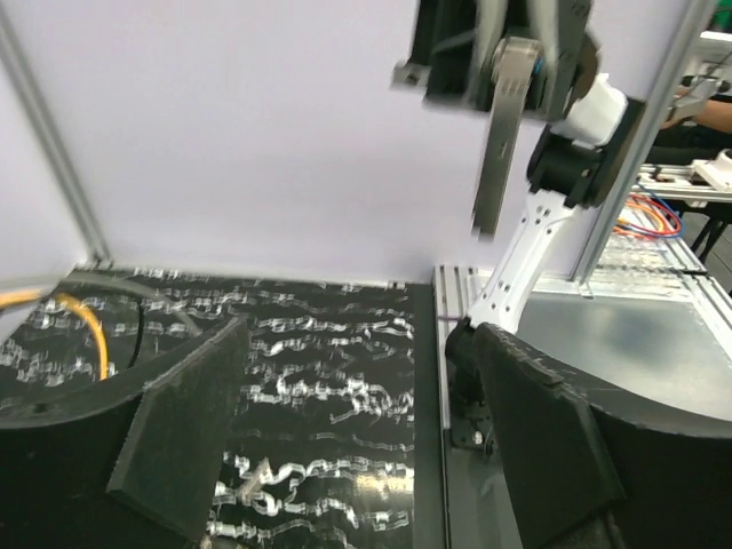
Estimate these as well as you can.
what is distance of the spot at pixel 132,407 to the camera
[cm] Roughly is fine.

8 cm

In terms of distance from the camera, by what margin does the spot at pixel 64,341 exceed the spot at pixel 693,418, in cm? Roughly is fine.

69 cm

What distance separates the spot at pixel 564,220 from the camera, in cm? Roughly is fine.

56 cm

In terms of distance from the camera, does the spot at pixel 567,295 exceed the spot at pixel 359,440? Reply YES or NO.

YES

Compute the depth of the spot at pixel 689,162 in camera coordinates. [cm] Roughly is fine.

134 cm

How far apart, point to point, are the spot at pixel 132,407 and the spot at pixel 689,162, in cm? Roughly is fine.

166 cm

